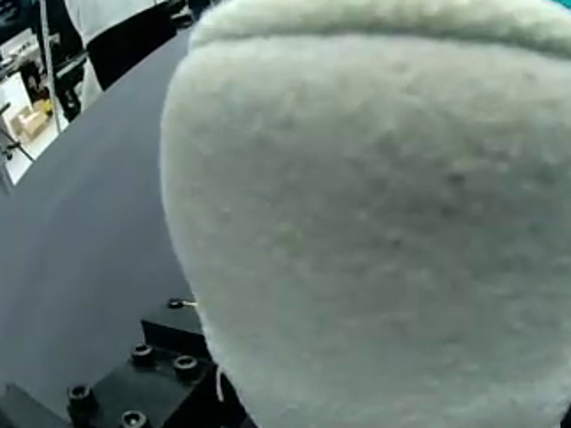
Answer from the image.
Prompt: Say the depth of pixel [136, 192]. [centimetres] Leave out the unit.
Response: 24.5

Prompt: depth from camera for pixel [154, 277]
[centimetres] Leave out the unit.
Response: 18.2

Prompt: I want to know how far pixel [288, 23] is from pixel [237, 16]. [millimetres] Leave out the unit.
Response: 8

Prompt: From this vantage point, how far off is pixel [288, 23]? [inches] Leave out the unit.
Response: 1.6

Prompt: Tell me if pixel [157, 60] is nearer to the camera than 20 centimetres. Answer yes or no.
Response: no

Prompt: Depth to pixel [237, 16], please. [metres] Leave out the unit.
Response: 0.042

